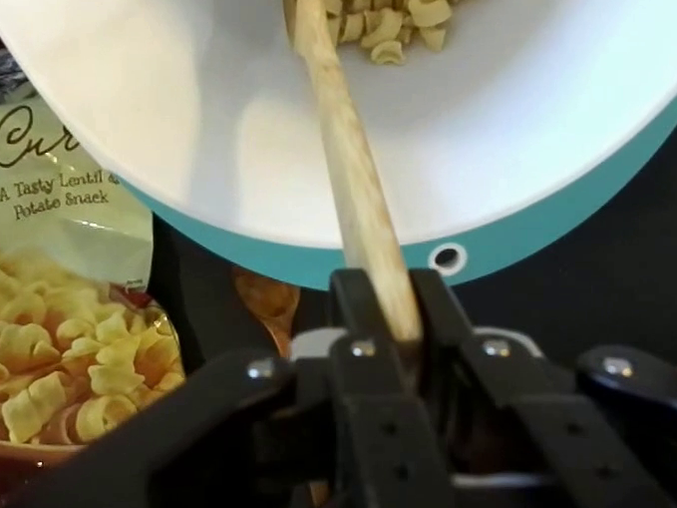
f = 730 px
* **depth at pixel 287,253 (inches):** 11.5
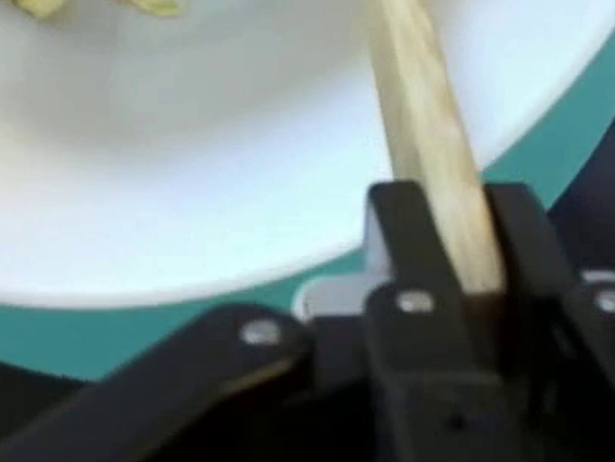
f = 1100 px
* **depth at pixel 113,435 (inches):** 4.1
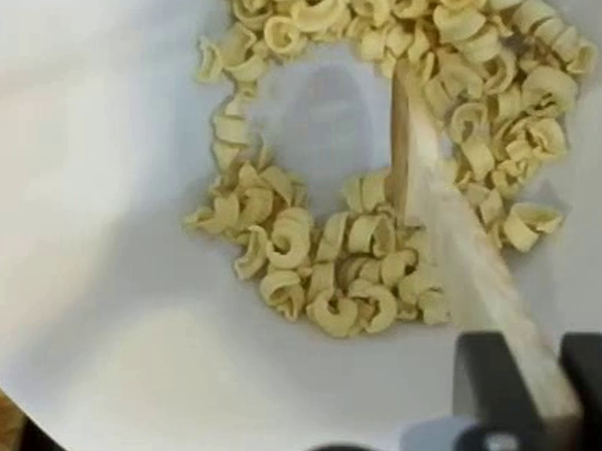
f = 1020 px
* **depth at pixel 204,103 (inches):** 18.0
